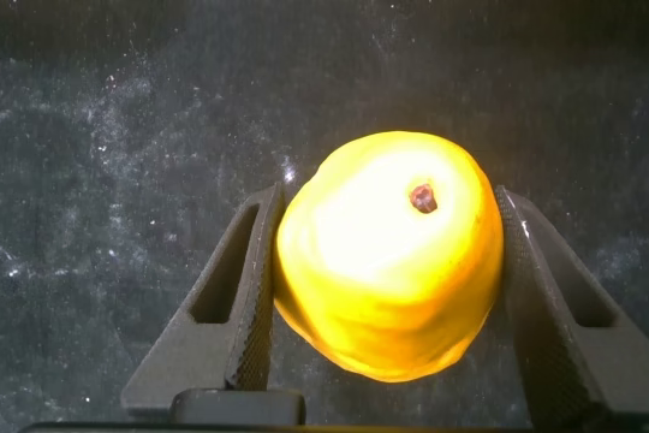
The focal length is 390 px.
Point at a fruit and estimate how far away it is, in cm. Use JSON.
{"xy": [390, 247], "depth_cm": 9.4}
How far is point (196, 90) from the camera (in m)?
0.15
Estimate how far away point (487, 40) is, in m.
0.14
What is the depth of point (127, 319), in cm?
15.3
